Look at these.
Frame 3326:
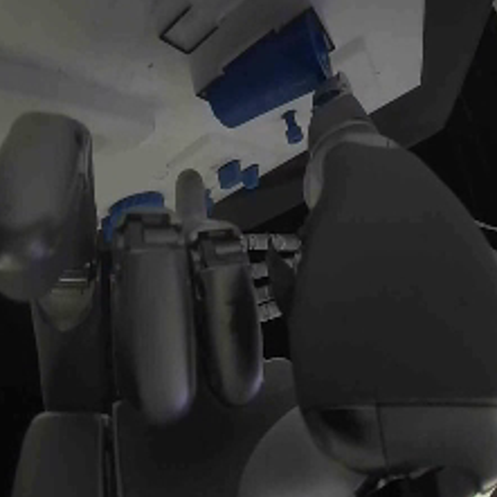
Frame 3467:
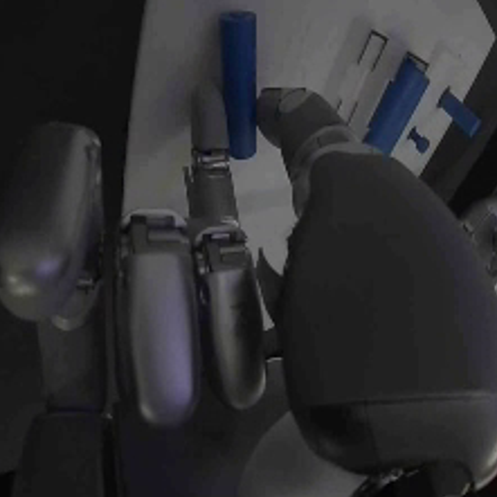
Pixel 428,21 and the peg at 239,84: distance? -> 16.4 cm
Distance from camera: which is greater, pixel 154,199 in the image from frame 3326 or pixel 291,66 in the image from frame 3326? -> Pixel 154,199 in the image from frame 3326
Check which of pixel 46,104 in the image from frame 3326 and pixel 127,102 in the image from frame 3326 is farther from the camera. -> Pixel 127,102 in the image from frame 3326
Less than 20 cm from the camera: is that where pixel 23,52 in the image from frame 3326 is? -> Yes
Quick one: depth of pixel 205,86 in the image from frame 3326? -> 13.7 cm
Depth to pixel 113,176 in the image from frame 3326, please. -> 22.5 cm
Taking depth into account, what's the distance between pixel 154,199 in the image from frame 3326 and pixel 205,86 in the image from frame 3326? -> 17.5 cm
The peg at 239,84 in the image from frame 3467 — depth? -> 11.7 cm
